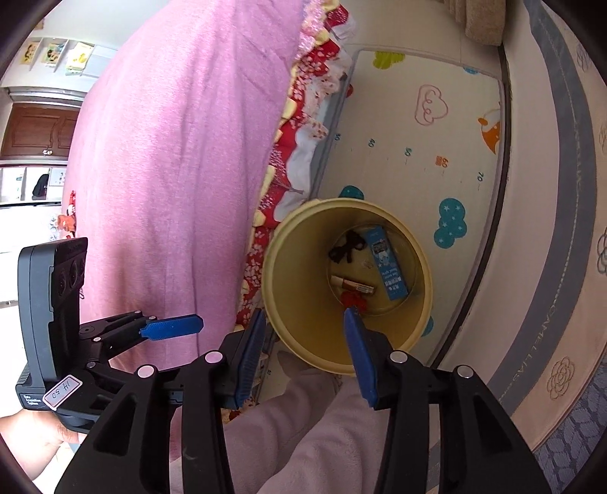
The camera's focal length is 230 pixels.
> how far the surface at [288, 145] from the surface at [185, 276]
298 millimeters
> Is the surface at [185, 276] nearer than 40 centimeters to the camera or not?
yep
